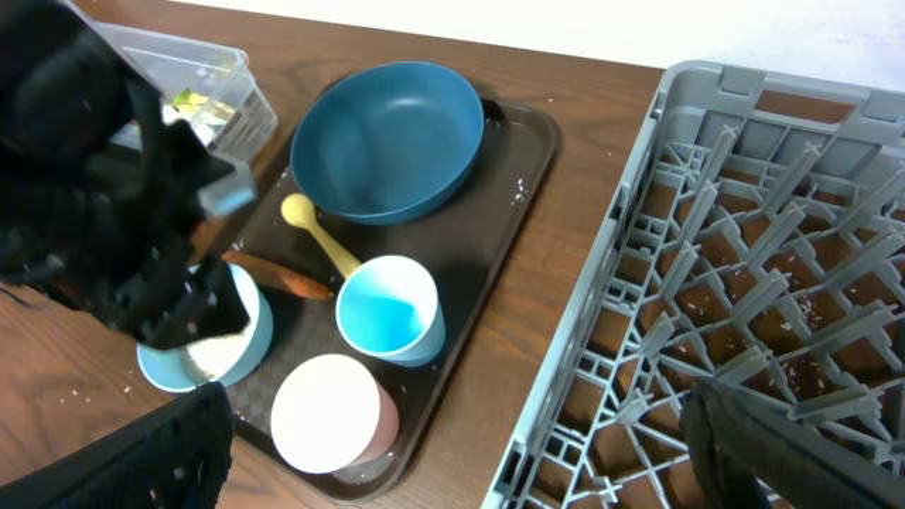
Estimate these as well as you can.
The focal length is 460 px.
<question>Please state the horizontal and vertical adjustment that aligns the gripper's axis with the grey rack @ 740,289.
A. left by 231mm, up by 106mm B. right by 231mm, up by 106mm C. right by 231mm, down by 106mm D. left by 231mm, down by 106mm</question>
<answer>C</answer>
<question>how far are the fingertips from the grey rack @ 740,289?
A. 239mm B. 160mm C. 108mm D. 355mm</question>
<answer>D</answer>
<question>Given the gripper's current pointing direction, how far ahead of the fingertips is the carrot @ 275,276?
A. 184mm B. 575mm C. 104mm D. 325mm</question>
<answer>D</answer>
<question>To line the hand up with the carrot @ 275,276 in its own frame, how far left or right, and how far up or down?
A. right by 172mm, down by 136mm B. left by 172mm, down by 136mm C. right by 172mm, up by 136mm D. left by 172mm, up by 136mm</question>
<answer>B</answer>
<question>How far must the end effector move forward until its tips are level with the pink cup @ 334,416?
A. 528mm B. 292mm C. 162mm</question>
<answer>C</answer>
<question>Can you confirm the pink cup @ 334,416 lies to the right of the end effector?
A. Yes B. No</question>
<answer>B</answer>
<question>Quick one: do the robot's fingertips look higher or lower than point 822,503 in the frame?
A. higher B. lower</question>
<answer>A</answer>
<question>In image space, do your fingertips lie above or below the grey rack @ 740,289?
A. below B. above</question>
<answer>A</answer>
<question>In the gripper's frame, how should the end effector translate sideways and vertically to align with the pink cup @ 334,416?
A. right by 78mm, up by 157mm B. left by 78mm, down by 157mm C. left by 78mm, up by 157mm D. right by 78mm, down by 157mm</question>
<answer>B</answer>
